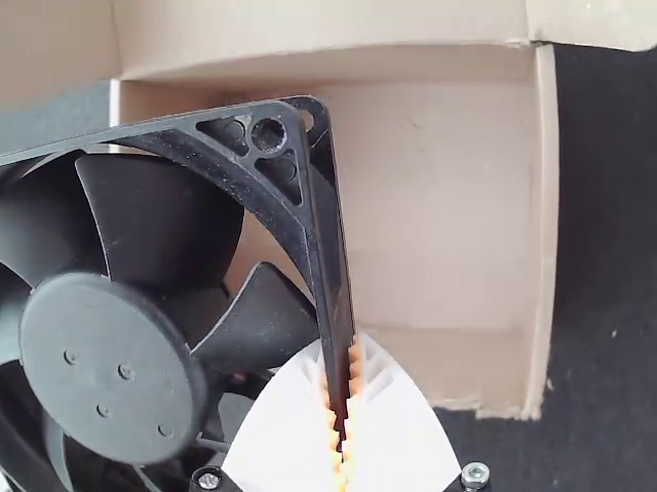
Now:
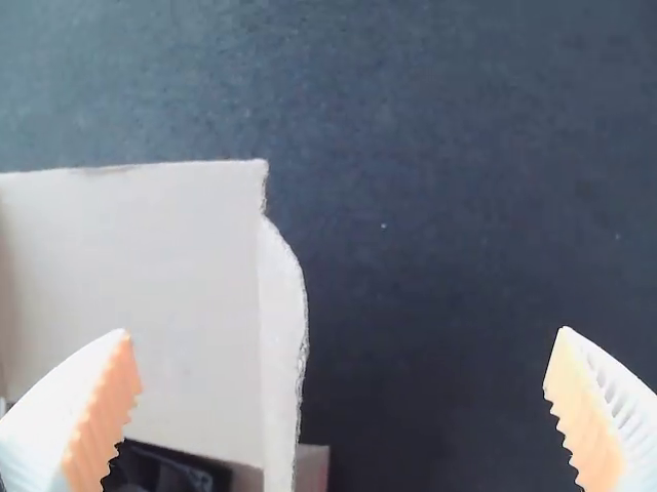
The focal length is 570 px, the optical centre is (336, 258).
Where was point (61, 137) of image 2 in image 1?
out of view
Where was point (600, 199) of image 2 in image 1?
out of view
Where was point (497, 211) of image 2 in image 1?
out of view
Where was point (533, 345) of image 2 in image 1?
out of view
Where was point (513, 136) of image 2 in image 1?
out of view
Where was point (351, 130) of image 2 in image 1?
out of view
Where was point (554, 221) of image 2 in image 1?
out of view
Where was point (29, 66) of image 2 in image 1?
out of view
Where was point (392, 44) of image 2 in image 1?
out of view
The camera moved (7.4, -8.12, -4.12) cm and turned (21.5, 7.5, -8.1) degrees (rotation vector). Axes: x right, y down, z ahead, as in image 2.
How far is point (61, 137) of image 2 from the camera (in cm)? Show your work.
In image 1: out of view, so can't triangulate
Depth ≈ 40.1 cm
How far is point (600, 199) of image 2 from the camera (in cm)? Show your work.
In image 1: out of view, so can't triangulate
Depth ≈ 31.0 cm
